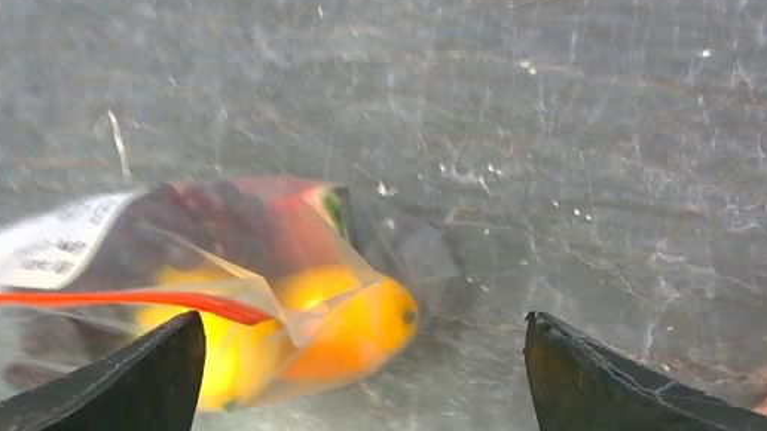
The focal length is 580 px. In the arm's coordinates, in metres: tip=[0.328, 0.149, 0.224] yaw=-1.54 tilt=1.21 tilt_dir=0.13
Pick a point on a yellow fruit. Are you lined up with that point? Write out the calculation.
Yellow fruit: at (364, 326)
Going straight down, the gripper lands at: (451, 387)
Offset right in the image ≈ -0.032 m
Offset up in the image ≈ 0.023 m
Image right, in the arm's axes = (cos(yaw), sin(yaw)) = (cos(-1.54), sin(-1.54)) = (0.031, -1.000)
Image up, in the arm's axes = (-sin(yaw), cos(yaw)) = (1.000, 0.031)
Move = offset right × image right + offset up × image up = -0.032 × (0.031, -1.000) + 0.023 × (1.000, 0.031) = (0.022, 0.033) m
Goal = tip + move = (0.328, 0.149) + (0.022, 0.033) = (0.350, 0.182) m
Length of the move = √(0.022² + 0.033²) = 0.040 m
Lined up (within 0.02 m)? 0.040 ≥ 0.02, so no
